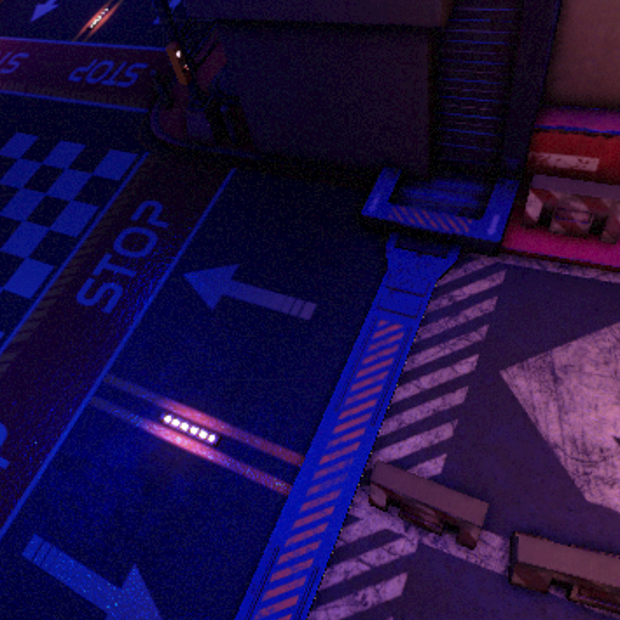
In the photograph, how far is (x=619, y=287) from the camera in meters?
9.71

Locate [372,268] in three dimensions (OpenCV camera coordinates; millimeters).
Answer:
(1091, -803, 10655)

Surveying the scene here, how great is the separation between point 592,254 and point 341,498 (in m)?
5.81

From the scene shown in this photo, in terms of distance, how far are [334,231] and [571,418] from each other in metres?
5.22

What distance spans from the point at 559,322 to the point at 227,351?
5.54m

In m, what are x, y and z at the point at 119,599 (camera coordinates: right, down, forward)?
(-2.89, 4.32, 8.22)

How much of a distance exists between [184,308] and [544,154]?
23.4ft

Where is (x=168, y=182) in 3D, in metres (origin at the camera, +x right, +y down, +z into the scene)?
(-3.43, -3.05, 12.86)

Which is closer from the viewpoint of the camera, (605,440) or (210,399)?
(605,440)

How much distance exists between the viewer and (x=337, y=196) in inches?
462

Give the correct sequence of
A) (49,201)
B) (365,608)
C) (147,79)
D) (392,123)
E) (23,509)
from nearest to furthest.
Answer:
1. (365,608)
2. (23,509)
3. (392,123)
4. (49,201)
5. (147,79)

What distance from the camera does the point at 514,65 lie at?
876 centimetres

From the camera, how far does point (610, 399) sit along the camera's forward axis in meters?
8.80

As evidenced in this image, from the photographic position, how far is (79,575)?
848 centimetres

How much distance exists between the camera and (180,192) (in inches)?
496

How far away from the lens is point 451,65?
30.7 ft

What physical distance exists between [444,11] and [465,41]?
109cm

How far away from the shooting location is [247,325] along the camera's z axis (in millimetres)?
10412

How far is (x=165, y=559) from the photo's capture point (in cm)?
843

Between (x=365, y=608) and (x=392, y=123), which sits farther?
(x=392, y=123)

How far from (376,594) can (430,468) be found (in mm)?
1895

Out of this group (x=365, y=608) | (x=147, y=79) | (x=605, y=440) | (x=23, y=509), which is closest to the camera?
(x=365, y=608)

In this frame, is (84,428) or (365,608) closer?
(365,608)
